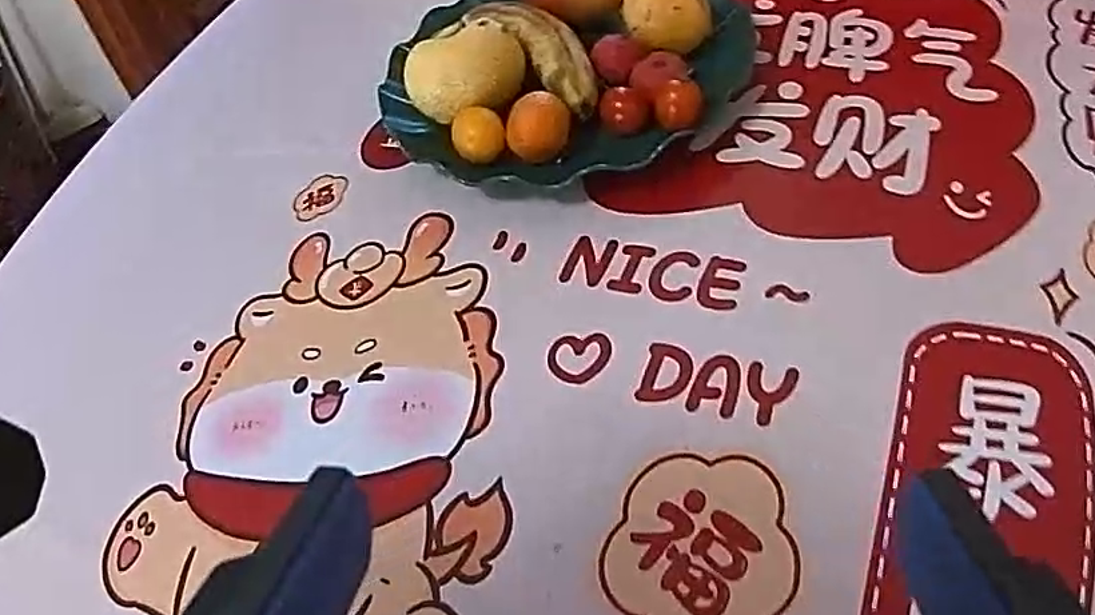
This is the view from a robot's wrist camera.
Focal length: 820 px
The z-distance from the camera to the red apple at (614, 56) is 48.3 cm.
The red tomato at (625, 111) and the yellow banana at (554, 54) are 6.0 cm apart.
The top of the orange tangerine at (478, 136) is 3.7 cm above the table.
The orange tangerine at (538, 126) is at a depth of 44.9 cm.
